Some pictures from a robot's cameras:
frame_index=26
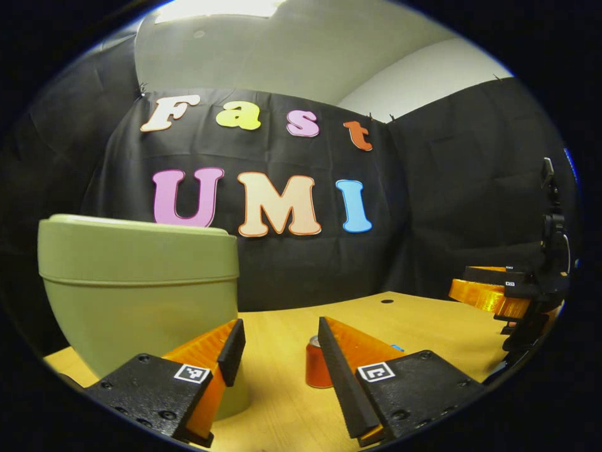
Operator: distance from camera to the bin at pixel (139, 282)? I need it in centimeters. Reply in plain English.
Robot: Along the camera's viewing axis, the bin at pixel (139, 282) is 10.4 centimetres out.
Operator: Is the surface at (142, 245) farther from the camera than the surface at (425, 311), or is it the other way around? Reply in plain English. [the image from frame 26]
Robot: In terms of distance to the camera, between the surface at (142, 245) and the surface at (425, 311) the larger belongs to the surface at (425, 311).
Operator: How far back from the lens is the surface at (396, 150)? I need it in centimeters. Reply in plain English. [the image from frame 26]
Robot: From the lens, the surface at (396, 150) is about 110.1 centimetres away.
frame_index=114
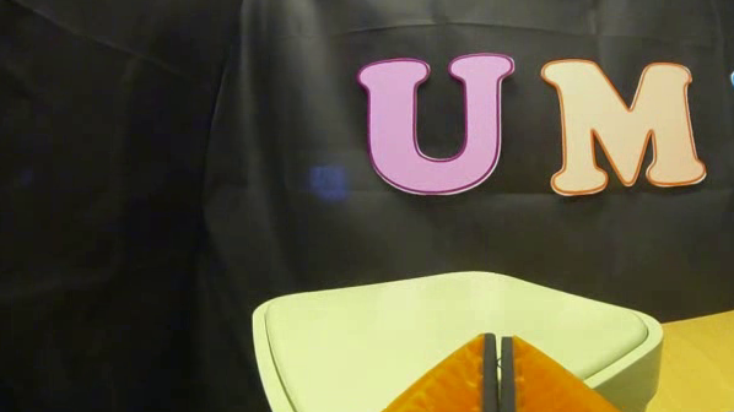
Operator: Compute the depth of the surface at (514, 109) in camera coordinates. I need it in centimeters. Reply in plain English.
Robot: From the viewpoint of this photo, the surface at (514, 109) is 65.4 centimetres away.
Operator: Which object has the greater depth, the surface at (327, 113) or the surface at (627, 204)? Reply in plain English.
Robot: Of the surface at (327, 113) and the surface at (627, 204), the one sitting further away is the surface at (327, 113).
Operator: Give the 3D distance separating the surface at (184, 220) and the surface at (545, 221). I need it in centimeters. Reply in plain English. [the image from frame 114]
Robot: Taking depth into account, the surface at (184, 220) and the surface at (545, 221) are 70.5 centimetres apart.
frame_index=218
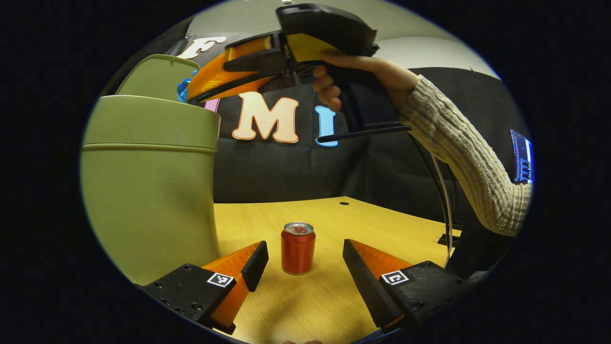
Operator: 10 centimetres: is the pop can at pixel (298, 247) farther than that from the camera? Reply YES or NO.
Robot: YES.
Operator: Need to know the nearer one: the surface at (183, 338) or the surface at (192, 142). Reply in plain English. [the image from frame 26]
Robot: Out of the surface at (183, 338) and the surface at (192, 142), closest to the camera is the surface at (183, 338).
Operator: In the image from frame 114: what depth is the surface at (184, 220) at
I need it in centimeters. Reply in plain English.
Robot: The surface at (184, 220) appears at a camera distance of 74.9 centimetres.
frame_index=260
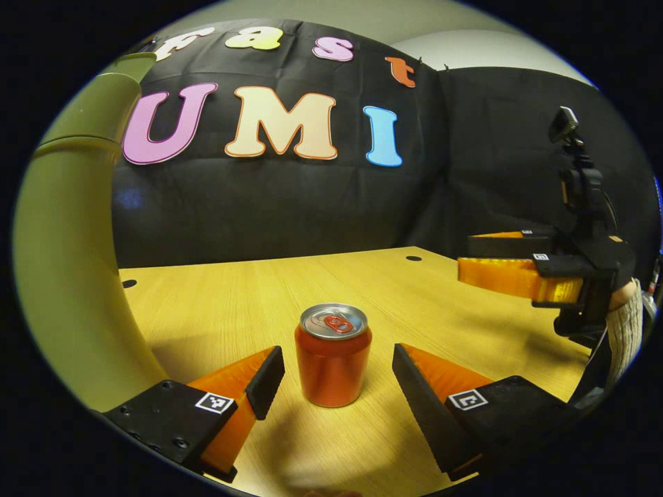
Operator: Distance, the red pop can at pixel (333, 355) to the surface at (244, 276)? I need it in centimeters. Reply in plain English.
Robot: The Euclidean distance from the red pop can at pixel (333, 355) to the surface at (244, 276) measures 42.5 centimetres.
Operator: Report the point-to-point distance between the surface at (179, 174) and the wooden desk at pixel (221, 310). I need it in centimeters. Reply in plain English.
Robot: The surface at (179, 174) and the wooden desk at pixel (221, 310) are 43.6 centimetres apart.
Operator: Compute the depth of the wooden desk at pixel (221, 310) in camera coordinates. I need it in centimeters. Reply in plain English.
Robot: From the look of it, the wooden desk at pixel (221, 310) is 32.4 centimetres from the camera.
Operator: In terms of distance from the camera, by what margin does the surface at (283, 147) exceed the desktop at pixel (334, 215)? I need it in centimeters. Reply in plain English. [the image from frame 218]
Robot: How much farther the surface at (283, 147) is than the desktop at pixel (334, 215) from the camera: 16.3 centimetres.
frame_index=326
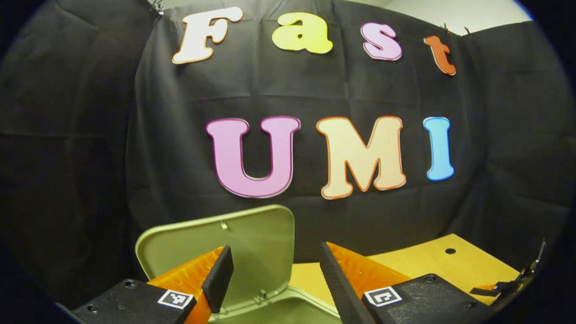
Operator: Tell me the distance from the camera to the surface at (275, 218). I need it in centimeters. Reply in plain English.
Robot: From the look of it, the surface at (275, 218) is 21.8 centimetres from the camera.
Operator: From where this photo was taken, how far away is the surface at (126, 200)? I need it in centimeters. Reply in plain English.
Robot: In this image, the depth of the surface at (126, 200) is roughly 56.2 centimetres.
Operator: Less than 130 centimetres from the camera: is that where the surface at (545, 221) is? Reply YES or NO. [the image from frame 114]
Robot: YES.
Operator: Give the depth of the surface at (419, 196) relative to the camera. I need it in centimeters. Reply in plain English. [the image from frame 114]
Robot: The distance between the lens and the surface at (419, 196) is 72.2 centimetres.
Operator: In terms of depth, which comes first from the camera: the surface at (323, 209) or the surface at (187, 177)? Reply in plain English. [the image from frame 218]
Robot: Between the surface at (323, 209) and the surface at (187, 177), the lens is nearest to the surface at (187, 177).
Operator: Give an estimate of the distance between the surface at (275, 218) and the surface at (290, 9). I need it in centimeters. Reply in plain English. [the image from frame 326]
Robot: The vector from the surface at (275, 218) to the surface at (290, 9) has a length of 87.1 centimetres.
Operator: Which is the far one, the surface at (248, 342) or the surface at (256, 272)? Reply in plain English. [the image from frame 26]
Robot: As for the surface at (248, 342) and the surface at (256, 272), the farther away is the surface at (256, 272).
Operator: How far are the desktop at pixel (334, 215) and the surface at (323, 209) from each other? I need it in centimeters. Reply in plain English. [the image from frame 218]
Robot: Between the desktop at pixel (334, 215) and the surface at (323, 209), the distance is 7.5 centimetres.
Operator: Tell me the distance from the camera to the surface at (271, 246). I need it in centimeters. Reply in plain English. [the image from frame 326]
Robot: The range from the camera to the surface at (271, 246) is 23.0 centimetres.
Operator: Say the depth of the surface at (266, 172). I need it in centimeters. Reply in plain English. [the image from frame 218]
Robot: From the lens, the surface at (266, 172) is about 71.4 centimetres away.
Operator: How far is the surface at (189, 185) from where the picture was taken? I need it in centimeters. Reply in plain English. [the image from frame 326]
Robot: The picture puts the surface at (189, 185) at a depth of 62.2 centimetres.
